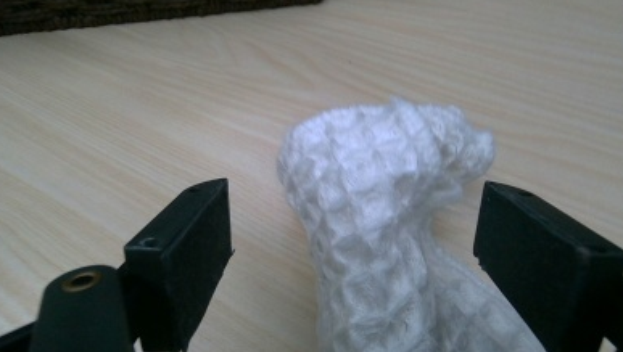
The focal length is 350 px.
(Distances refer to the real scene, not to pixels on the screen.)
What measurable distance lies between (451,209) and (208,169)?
12.4 cm

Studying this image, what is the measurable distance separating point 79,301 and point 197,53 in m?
0.218

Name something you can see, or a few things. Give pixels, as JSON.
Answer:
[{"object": "cloth", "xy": [380, 164]}]

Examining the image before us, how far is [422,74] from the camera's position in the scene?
22.4cm

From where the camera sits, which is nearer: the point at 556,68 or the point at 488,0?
the point at 556,68

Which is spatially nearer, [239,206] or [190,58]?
[239,206]

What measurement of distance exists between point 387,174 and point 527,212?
37mm

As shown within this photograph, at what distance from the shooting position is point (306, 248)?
15.7 cm

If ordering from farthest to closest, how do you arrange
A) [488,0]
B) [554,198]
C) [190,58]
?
1. [488,0]
2. [190,58]
3. [554,198]

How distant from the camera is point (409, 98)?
0.210 m

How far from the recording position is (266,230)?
163 millimetres

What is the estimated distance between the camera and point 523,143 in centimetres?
19.0

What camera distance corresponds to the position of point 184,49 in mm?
243

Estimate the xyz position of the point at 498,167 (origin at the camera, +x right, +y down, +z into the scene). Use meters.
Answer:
(0.098, -0.004, 0.181)

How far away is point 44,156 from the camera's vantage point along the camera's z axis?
19.0 cm

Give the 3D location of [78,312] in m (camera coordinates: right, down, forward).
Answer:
(-0.034, 0.020, 0.051)

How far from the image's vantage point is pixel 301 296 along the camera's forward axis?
0.476 feet

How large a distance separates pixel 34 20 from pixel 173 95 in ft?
0.411
